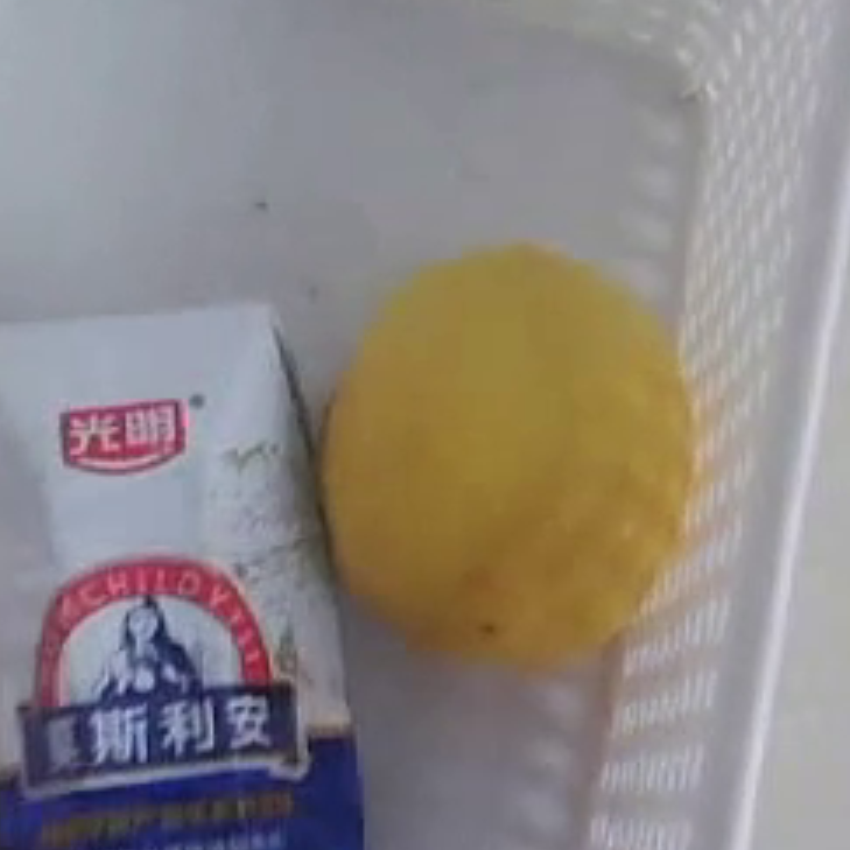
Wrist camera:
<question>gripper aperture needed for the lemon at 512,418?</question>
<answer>About 5.1 cm</answer>
